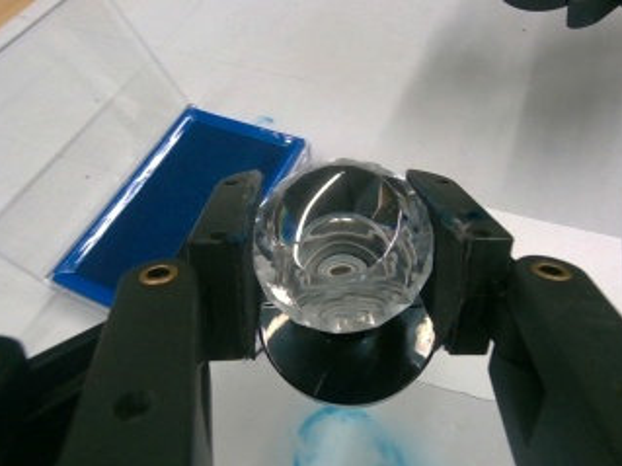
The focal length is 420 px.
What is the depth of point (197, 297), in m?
0.071
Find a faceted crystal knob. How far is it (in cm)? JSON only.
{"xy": [342, 225], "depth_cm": 8.6}
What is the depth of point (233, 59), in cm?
32.1
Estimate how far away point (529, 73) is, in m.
0.293
